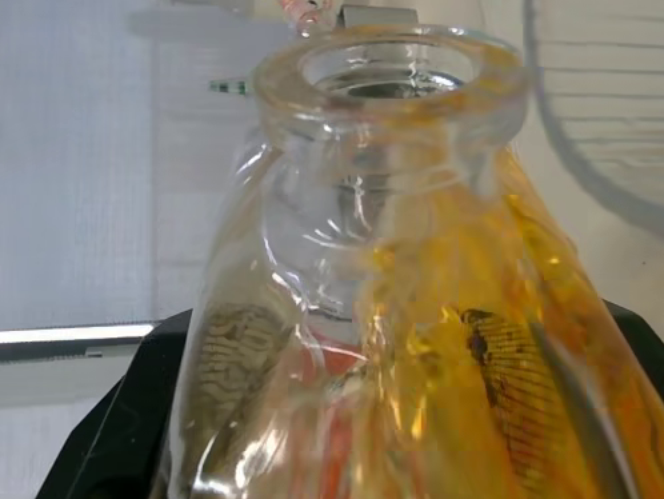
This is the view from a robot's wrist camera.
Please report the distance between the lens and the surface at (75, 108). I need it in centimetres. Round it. 69 cm
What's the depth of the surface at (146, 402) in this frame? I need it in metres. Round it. 0.07 m
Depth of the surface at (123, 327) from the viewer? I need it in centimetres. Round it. 68 cm
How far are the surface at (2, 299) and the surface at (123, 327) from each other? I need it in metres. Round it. 0.15 m
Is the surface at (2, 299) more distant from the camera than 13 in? yes
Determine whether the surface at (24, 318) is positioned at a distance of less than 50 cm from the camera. no
